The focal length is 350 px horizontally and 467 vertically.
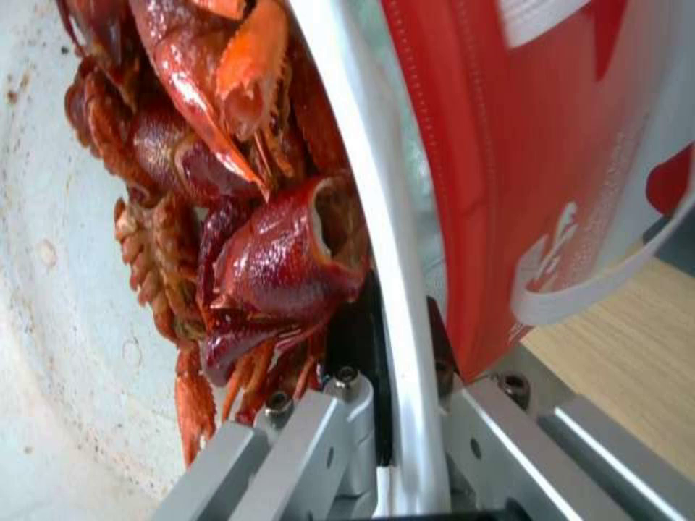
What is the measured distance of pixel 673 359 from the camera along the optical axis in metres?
0.372

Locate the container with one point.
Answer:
(64,302)

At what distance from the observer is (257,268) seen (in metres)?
0.097

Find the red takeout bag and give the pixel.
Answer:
[521, 145]

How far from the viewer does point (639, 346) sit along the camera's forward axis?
40.2cm

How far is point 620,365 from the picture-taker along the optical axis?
432mm
